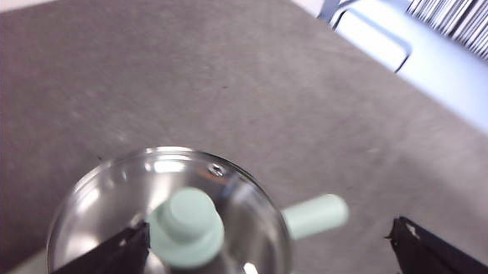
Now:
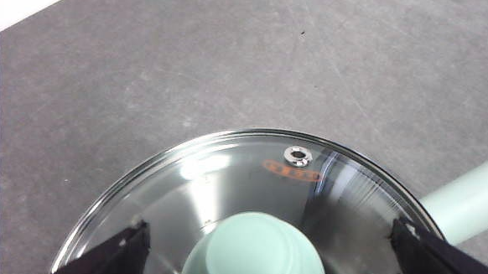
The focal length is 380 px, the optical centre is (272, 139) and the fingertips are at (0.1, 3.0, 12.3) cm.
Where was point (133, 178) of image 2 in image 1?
[118, 165]
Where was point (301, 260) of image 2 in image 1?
[215, 218]
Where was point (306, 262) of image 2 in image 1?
[217, 221]
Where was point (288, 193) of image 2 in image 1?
[208, 189]
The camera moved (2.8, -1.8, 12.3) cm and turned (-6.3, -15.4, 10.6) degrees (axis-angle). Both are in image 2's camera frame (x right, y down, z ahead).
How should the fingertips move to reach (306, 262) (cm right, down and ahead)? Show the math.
In image 1: (217, 221)
Lens distortion: small
With the camera's turn undone = (217, 221) rotated by (6.3, 15.4, -10.6) degrees = (331, 177)
Shift in y = 177 - 262 = -85 px
Pixels from centre = 177 - 139 = 38 px
Depth = (focal length × move down - pixels from centre × move ahead) / shift = (380 × (-1.8) - 38 × 12.3) / (-85) = (-684 - 467.4) / (-85) = -1151.4 / (-85) = 13.5 cm
Right of the camera = (x - centre x) × depth / focal length = (306 - 272) × 13.5 / 380 = 1.2 cm
Down from the camera = (y - centre y) × depth / focal length = (262 - 139) × 13.5 / 380 = 4.4 cm
Offset = (right, down, depth) - fingertips = (1.2, 4.4, 13.5) - (0.1, 3.0, 12.3) = (1.1, 1.4, 1.2) cm
Between the fingers? maybe
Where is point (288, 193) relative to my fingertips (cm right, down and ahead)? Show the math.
In image 1: (208, 189)
Lens distortion: small
With the camera's turn undone = (208, 189) rotated by (6.3, 15.4, -10.6) degrees = (317, 148)
Shift in y = 148 - 193 = -45 px
Pixels from centre = 148 - 139 = 9 px
Depth = (focal length × move down - pixels from centre × move ahead) / shift = (380 × (-1.8) - 9 × 12.3) / (-45) = (-684 - 110.7) / (-45) = -794.7 / (-45) = 17.7 cm
Right of the camera = (x - centre x) × depth / focal length = (288 - 272) × 17.7 / 380 = 0.7 cm
Down from the camera = (y - centre y) × depth / focal length = (193 - 139) × 17.7 / 380 = 2.5 cm
Offset = (right, down, depth) - fingertips = (0.7, 2.5, 17.7) - (0.1, 3.0, 12.3) = (0.6, -0.5, 5.4) cm
Between the fingers? no
